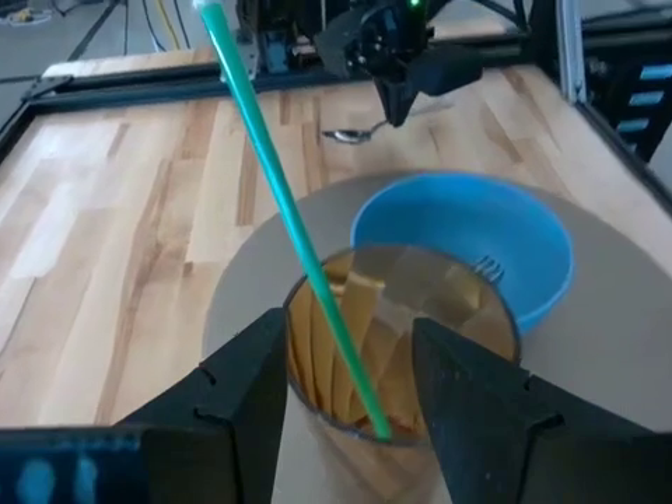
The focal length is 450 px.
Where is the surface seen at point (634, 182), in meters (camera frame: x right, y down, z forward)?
(0.296, -0.069, 0.466)

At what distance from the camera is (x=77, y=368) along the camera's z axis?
344mm

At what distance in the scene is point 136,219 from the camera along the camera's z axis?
0.464 m

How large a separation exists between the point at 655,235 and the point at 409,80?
0.258 m

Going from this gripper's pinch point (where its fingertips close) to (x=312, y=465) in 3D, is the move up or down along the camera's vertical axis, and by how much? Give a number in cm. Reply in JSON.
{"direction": "down", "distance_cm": 11.7}

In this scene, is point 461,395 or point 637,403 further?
point 637,403

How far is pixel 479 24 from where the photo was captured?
2.420 feet

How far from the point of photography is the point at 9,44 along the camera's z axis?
3.096m

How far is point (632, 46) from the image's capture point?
2.101 ft

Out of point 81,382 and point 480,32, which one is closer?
point 81,382

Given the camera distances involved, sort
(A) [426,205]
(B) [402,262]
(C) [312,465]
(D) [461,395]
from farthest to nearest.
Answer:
(A) [426,205] → (C) [312,465] → (B) [402,262] → (D) [461,395]

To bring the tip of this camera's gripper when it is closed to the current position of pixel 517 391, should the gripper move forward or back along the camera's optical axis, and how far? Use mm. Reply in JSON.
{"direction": "back", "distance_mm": 40}

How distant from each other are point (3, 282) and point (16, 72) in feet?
10.413

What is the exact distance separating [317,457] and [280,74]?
20.33 inches

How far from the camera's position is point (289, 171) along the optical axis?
1.664 feet

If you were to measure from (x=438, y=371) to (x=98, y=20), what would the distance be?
13.224 ft

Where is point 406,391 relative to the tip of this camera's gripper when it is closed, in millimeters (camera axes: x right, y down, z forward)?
(28, 43, 98)

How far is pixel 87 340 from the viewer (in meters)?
0.362

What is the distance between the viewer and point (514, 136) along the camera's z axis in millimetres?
532

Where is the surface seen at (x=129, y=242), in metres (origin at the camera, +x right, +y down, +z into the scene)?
(-0.207, -0.009, 0.441)

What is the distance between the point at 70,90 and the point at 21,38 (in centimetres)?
341.4

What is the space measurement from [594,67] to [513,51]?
11.9 cm

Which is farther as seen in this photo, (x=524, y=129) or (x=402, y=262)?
(x=524, y=129)

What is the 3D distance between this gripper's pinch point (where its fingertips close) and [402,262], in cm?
9.5

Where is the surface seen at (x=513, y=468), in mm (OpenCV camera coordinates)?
(25, 31, 65)

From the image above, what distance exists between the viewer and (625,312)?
358 millimetres

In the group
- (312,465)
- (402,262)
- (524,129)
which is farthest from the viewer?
(524,129)
